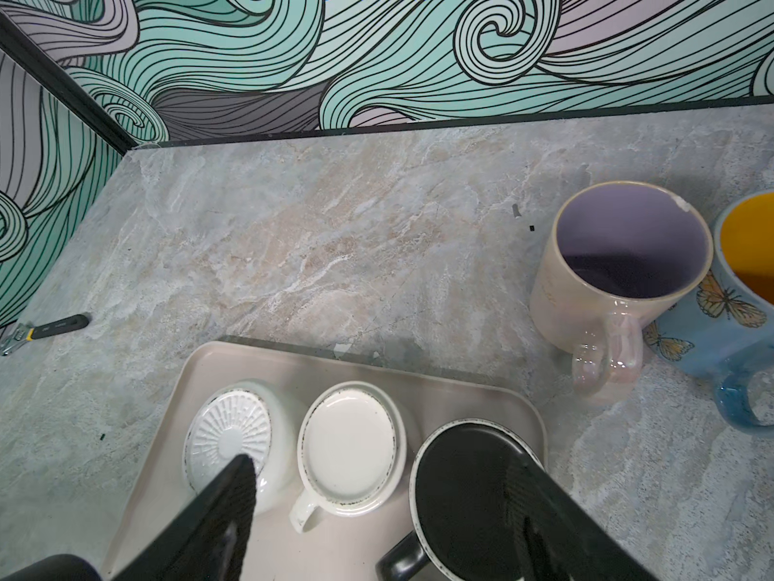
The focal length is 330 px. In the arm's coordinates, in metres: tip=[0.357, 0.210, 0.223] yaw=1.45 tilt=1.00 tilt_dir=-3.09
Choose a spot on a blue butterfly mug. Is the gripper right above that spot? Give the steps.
Blue butterfly mug: pixel (753, 317)
Where the gripper would land: (425, 476)
Gap right in the picture ~ 0.190 m
Gap up in the picture ~ 0.072 m
Picture right, in the arm's axes = (cos(yaw), sin(yaw)) = (cos(1.45), sin(1.45)) = (0.121, 0.993)
Picture up, in the arm's axes = (-sin(yaw), cos(yaw)) = (-0.993, 0.121)
Move = gap right * picture right + gap up * picture up = 0.190 * (0.121, 0.993) + 0.072 * (-0.993, 0.121) = (-0.049, 0.197) m
New position = tip + move = (0.357, 0.210) + (-0.049, 0.197) = (0.308, 0.407) m
Distance to move = sqrt((-0.049)**2 + 0.197**2) = 0.203 m
Lined up (within 0.02 m)? 0.203 >= 0.02, so no
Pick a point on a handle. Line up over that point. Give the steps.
Handle: pixel (608, 352)
Where the gripper would land: (425, 476)
Gap right in the picture ~ 0.116 m
Gap up in the picture ~ 0.062 m
Picture right, in the arm's axes = (cos(yaw), sin(yaw)) = (cos(1.45), sin(1.45)) = (0.121, 0.993)
Picture up, in the arm's axes = (-sin(yaw), cos(yaw)) = (-0.993, 0.121)
Move = gap right * picture right + gap up * picture up = 0.116 * (0.121, 0.993) + 0.062 * (-0.993, 0.121) = (-0.048, 0.123) m
New position = tip + move = (0.357, 0.210) + (-0.048, 0.123) = (0.309, 0.333) m
Distance to move = sqrt((-0.048)**2 + 0.123**2) = 0.132 m
Lined up to begin with (within 0.02 m)? 0.132 >= 0.02, so no
